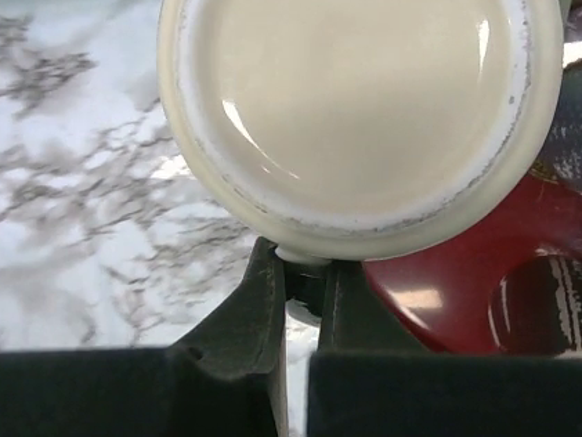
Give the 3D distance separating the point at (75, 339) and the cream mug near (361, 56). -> Around 0.349 m.
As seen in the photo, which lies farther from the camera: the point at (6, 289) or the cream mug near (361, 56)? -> The point at (6, 289).
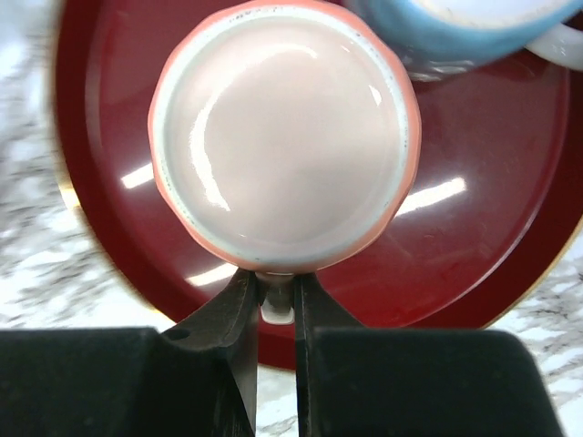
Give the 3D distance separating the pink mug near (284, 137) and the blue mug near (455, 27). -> Around 0.066 m.
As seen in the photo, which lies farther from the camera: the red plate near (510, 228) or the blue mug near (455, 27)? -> The red plate.
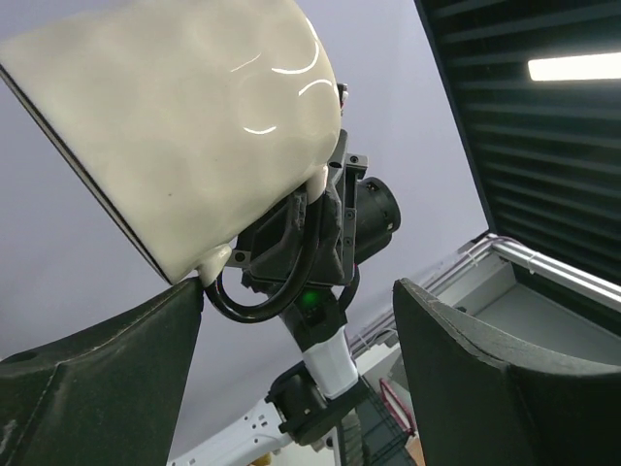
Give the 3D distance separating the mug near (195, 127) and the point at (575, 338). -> Around 3.256 m.
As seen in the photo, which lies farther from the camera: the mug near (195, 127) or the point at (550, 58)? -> The point at (550, 58).
